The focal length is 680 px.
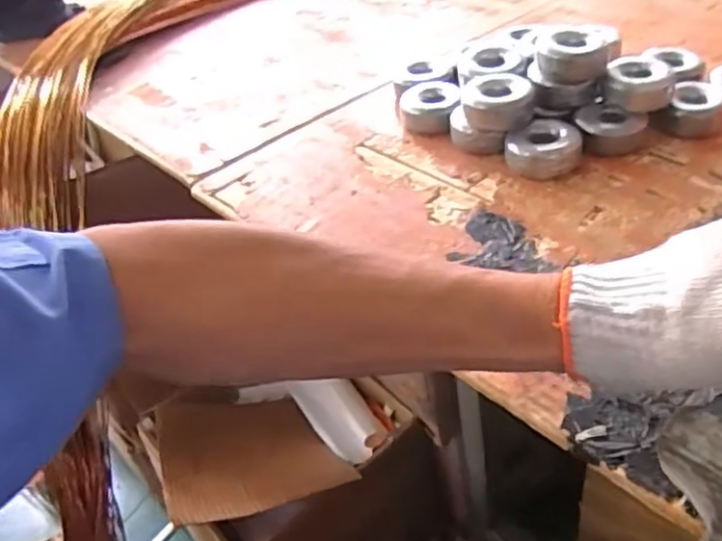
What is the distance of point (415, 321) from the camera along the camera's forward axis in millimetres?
305

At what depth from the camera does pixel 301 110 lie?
2.801ft

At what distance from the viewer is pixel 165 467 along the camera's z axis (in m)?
1.007

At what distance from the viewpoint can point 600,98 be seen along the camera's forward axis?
686 millimetres

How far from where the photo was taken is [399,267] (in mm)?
320

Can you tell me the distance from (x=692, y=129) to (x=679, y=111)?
0.91 inches

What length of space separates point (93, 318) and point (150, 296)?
25 millimetres

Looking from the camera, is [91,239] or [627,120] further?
[627,120]

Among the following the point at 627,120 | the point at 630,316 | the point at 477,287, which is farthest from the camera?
the point at 627,120

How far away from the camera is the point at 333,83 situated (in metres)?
0.899

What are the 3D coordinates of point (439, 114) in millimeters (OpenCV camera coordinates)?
(87, -172, 734)

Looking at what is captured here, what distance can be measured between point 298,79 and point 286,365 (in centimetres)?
66.3

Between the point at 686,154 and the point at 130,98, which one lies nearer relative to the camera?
the point at 686,154

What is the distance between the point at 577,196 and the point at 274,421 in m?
0.655

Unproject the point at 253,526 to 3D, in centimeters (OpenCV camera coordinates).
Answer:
(-13.3, 32.4, 89.4)

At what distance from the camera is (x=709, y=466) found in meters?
0.275

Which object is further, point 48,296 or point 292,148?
point 292,148

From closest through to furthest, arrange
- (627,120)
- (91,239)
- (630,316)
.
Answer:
(630,316) < (91,239) < (627,120)

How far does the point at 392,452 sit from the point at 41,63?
0.814 m

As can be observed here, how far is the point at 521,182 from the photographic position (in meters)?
0.652

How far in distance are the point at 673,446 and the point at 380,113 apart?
622mm

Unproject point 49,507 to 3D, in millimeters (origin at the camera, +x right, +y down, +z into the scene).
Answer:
(-570, 438, 1343)

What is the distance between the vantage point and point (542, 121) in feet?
2.201
